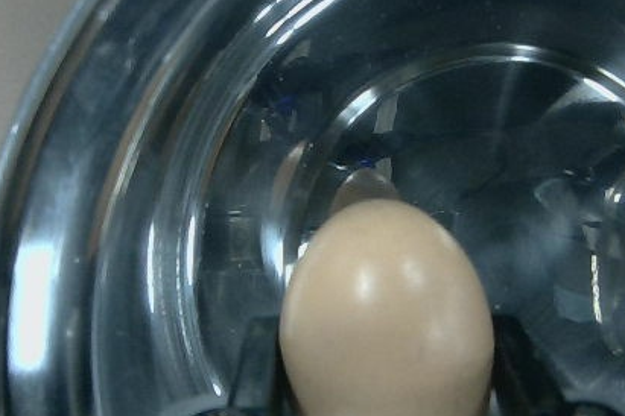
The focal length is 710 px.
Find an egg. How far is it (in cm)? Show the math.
Position in the image: (385, 322)
Edge pixels: (280, 334), (493, 334)
Span in pixels = 493 - 280 = 213 px
Real span ~ 4.3 cm
Depth = focal length * real span / span in pixels = 710 * 4.3 / 213 = 14.3 cm
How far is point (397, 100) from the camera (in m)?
0.216
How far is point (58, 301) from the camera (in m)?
0.134
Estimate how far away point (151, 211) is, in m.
0.164
